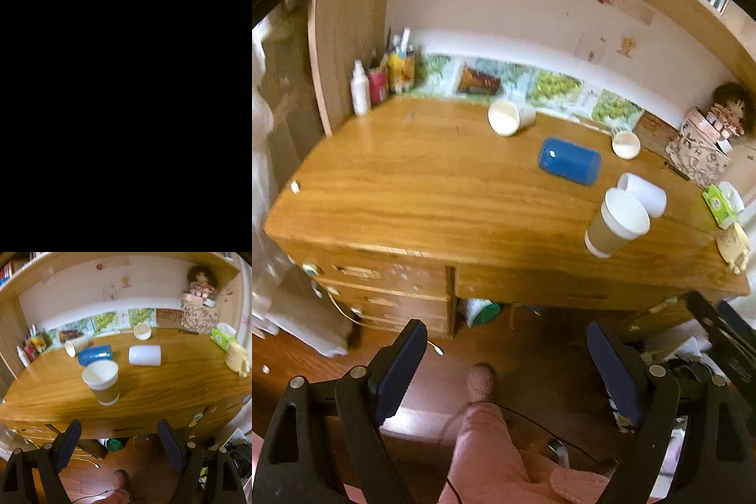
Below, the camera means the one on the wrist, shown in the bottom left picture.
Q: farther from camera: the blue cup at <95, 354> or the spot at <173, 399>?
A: blue cup at <95, 354>
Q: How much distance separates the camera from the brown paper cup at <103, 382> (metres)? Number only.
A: 0.207
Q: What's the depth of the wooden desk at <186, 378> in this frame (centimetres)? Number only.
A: 30.0
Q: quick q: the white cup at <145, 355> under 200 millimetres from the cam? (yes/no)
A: no
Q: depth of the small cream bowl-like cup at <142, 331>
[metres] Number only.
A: 0.470
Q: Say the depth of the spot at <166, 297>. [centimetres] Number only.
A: 52.1
